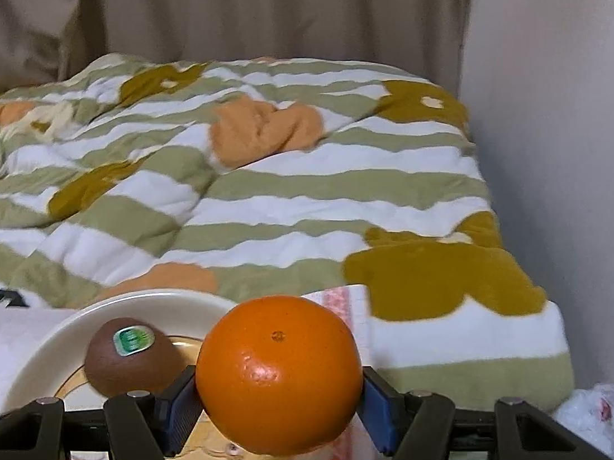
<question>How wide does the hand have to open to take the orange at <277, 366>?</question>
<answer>Something like 4.9 cm.</answer>
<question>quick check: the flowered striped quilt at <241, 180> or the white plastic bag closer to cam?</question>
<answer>The white plastic bag is closer.</answer>
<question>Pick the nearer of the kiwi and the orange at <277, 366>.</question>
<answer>the orange</answer>
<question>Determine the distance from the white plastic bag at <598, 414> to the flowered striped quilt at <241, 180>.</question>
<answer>About 68.8 cm.</answer>
